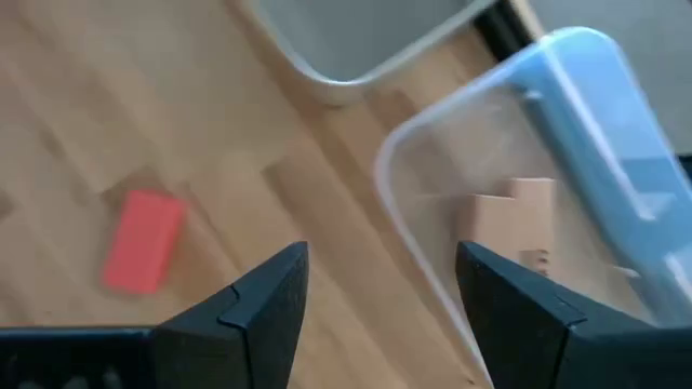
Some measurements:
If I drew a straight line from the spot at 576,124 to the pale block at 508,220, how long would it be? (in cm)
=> 8 cm
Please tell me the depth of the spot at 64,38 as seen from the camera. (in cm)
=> 22 cm
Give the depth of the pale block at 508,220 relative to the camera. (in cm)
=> 24 cm
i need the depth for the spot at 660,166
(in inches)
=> 7 in
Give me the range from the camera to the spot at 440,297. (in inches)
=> 10 in
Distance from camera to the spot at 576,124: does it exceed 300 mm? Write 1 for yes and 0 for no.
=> 0
